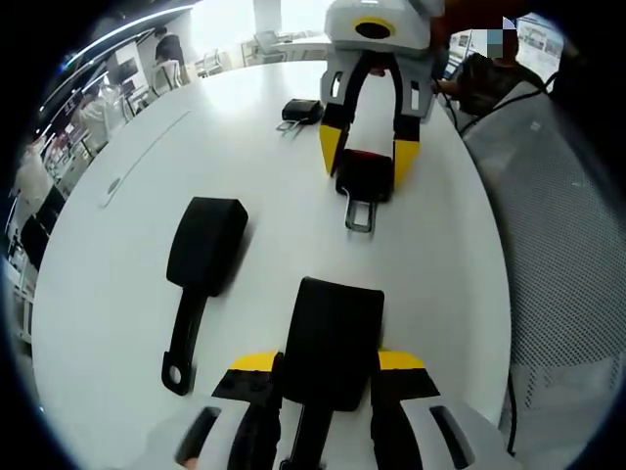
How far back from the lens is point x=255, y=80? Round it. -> 38 centimeters
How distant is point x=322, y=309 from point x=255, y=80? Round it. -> 57 centimeters
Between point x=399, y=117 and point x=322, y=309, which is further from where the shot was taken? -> Point x=399, y=117
